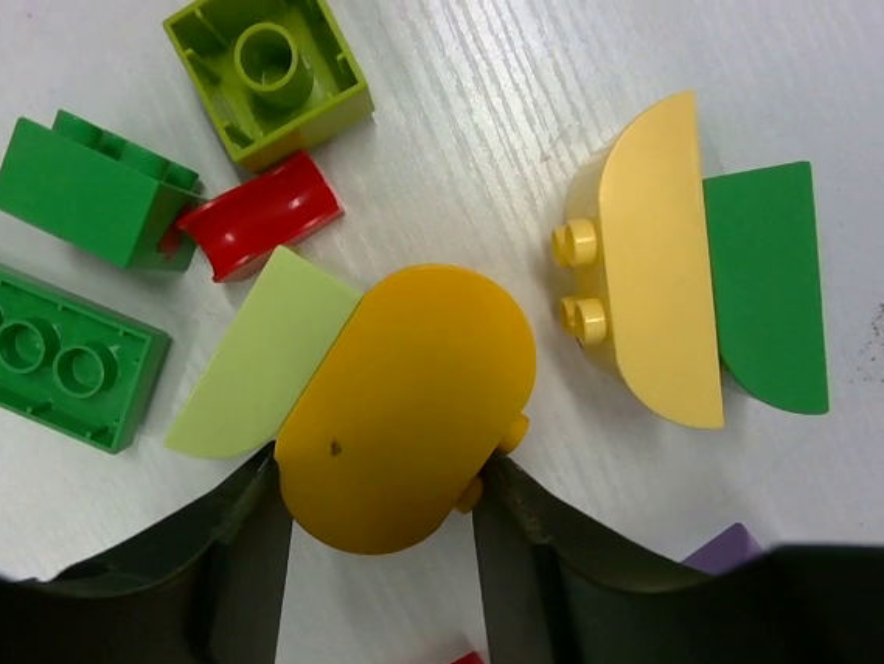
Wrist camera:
The object referred to as the yellow rounded plate at pixel (x=420, y=389) is roughly 6.1 centimetres long.
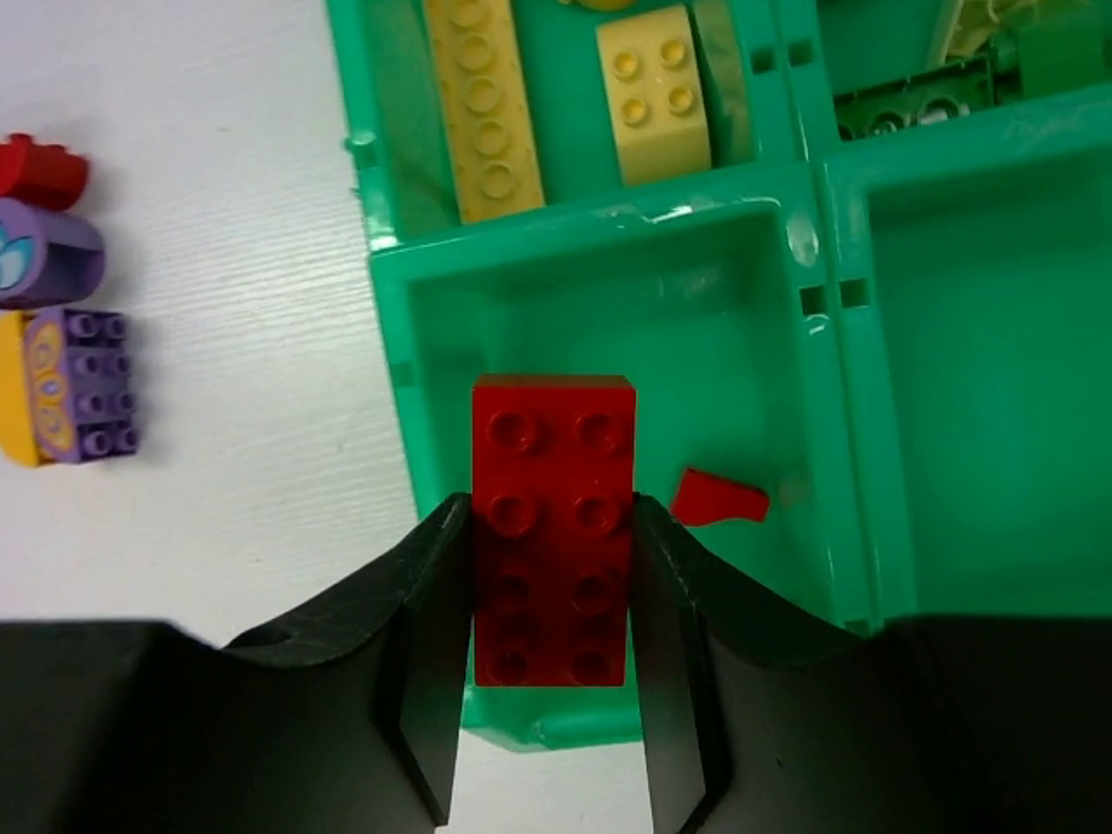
The object referred to as the small red lego at pixel (x=708, y=499) is roughly 3.2 centimetres long.
